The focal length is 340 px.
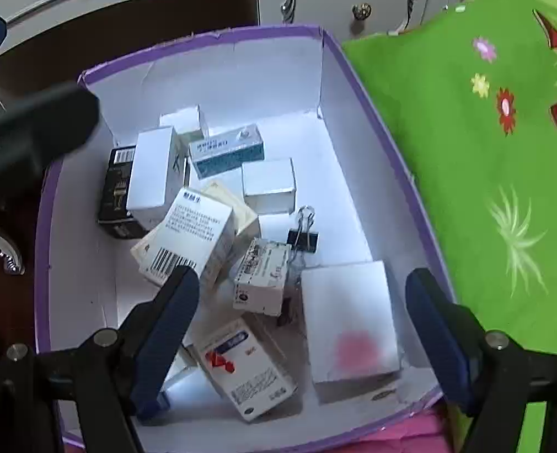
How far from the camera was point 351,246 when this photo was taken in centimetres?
29.7

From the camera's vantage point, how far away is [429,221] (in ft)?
0.588

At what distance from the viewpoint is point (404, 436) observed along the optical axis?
0.641ft

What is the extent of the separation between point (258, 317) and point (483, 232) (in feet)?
0.561

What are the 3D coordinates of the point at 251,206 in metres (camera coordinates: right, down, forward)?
(-0.024, -0.017, 0.299)

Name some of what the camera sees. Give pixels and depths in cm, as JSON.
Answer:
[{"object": "black binder clip", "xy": [304, 236], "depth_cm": 29.2}, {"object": "tall white carton", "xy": [155, 178], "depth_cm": 26.9}, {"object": "teal-and-white carton", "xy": [226, 150], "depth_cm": 31.0}, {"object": "green cartoon play mat", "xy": [546, 178], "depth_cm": 19.2}, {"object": "small printed carton", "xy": [262, 277], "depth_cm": 23.1}]

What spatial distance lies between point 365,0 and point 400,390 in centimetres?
46.2

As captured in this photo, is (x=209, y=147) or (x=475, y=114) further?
(x=209, y=147)

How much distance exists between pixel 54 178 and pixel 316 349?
23.3 cm

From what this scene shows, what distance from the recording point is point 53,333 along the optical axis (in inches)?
6.96

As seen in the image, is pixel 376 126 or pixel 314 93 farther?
pixel 314 93

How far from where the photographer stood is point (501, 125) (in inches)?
7.67

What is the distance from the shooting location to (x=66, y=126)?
0.071 meters

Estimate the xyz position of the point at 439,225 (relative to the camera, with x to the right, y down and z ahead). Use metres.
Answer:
(0.091, 0.001, 0.178)

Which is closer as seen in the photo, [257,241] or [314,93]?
[257,241]

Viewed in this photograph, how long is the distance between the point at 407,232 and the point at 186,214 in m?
0.143

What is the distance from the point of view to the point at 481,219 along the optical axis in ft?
0.578

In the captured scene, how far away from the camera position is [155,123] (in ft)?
1.083
